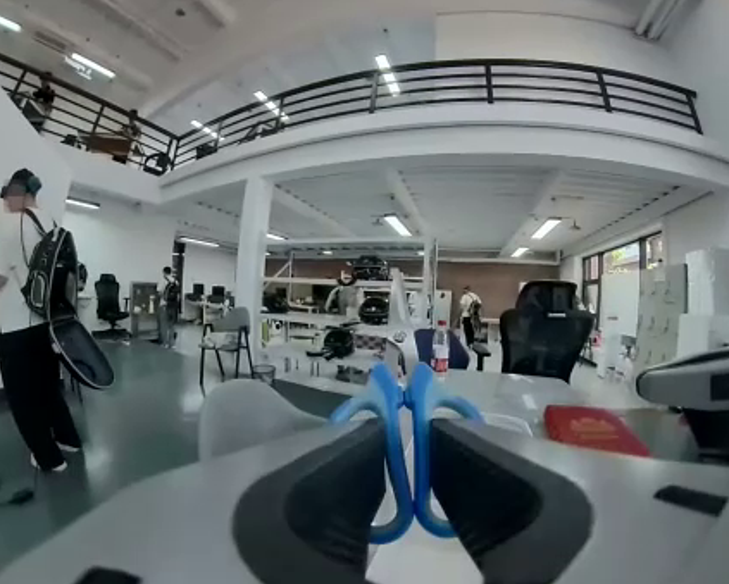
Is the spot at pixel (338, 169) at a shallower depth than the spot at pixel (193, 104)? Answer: yes
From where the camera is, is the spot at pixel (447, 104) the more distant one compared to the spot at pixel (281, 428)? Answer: yes
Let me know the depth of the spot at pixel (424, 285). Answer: approximately 222 centimeters
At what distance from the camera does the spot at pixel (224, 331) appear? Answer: approximately 261 centimeters
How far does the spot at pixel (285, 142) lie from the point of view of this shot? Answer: approximately 276 centimeters
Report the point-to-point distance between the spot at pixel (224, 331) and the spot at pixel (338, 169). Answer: approximately 211 centimeters
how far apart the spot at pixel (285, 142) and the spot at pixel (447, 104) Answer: approximately 185 centimeters
